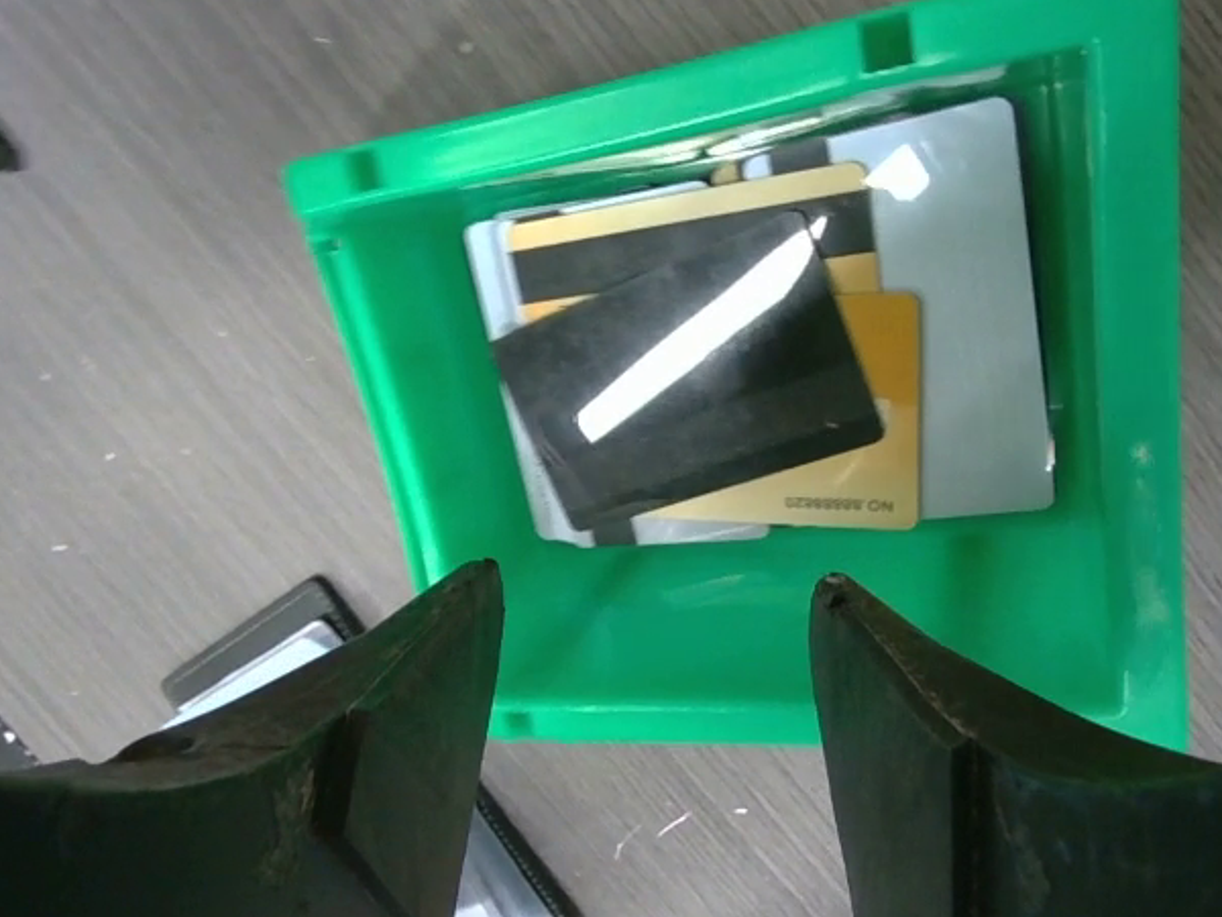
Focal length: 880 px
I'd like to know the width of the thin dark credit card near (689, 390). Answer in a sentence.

A grasp on the thin dark credit card near (689, 390) requires a jaw opening of about 0.053 m.

